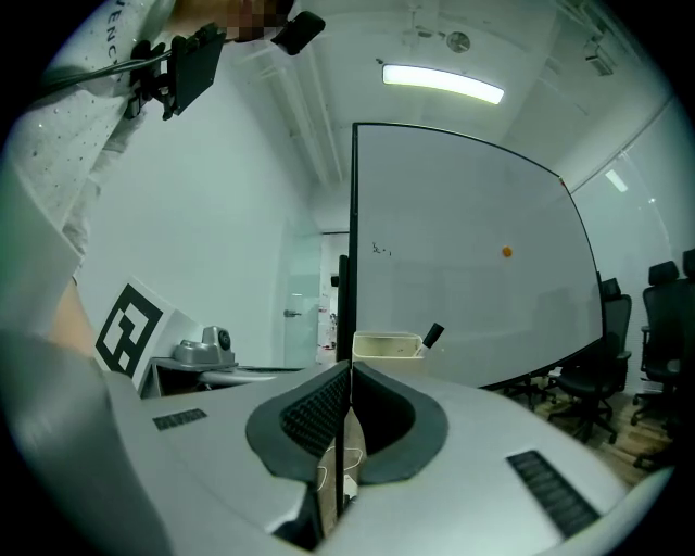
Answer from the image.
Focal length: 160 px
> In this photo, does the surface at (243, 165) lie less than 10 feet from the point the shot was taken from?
yes
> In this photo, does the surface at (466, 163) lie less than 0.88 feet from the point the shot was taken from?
no
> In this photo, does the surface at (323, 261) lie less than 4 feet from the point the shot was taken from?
no
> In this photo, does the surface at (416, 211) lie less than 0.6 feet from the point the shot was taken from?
no
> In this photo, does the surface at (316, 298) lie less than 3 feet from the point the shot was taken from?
no
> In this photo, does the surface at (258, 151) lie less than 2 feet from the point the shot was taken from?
no
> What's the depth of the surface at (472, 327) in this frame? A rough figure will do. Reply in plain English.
The z-distance from the camera to the surface at (472, 327) is 1 foot.
